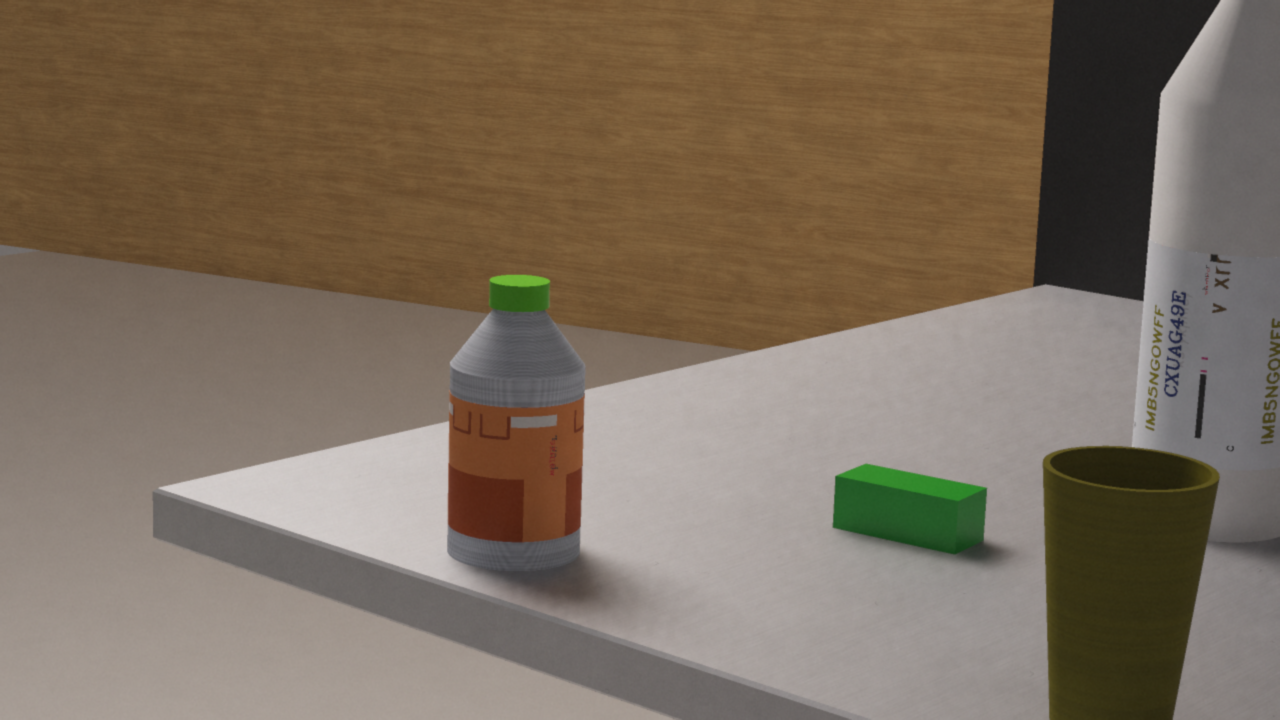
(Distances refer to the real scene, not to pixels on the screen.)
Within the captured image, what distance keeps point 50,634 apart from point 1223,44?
8.199 feet

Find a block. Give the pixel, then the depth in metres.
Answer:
(910, 508), 1.243 metres

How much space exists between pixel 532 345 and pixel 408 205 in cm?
461.2

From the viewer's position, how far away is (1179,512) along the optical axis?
0.948m

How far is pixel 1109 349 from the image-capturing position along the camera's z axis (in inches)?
68.63

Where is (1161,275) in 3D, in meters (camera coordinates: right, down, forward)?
(0.278, -0.045, 1.267)

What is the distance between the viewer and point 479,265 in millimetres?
5675

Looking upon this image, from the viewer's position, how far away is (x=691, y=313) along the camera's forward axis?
543.6 centimetres

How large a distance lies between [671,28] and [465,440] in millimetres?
4229

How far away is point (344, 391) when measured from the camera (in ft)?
15.989

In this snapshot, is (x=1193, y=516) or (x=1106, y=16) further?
(x=1106, y=16)

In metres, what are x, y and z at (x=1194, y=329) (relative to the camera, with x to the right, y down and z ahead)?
(0.293, -0.016, 1.254)

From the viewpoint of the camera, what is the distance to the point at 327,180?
583.3 centimetres

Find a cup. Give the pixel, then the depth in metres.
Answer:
[1121, 577], 0.954 metres

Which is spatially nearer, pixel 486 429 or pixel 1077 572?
pixel 1077 572

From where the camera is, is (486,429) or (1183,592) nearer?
(1183,592)

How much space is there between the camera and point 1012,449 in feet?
4.753

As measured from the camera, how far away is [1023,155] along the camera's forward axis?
500.5 cm

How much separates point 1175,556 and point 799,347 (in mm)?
771
